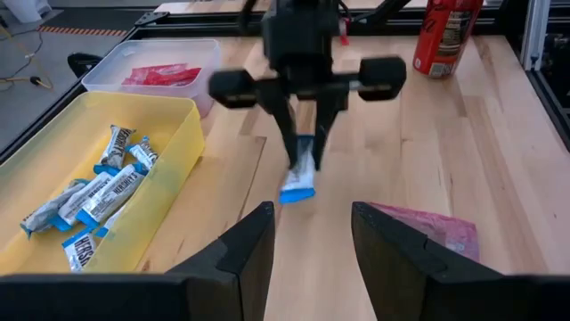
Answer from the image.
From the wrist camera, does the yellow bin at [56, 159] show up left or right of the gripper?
Left.
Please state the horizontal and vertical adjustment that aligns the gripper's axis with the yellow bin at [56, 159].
Left: 317 millimeters, then down: 68 millimeters.
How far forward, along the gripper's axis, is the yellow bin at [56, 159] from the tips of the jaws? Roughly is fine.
259 millimeters.
